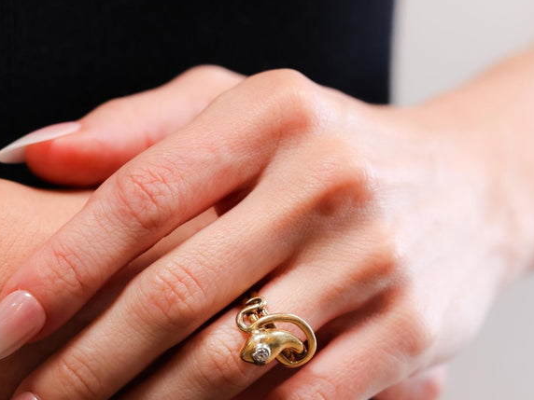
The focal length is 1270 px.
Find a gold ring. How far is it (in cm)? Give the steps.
Location: (273, 337)
Edges: (236, 315), (312, 357)
Size in pixels = sqrt((312 - 236)^2 + (357 - 315)^2) = 87 px
True size ≈ 2.0 cm
Distance from the camera = focal length * true size / size in pixels = 1270 * 2.0 / 87 = 29.2 cm
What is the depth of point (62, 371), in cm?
29.1
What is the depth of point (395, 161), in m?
0.31
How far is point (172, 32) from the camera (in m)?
0.35
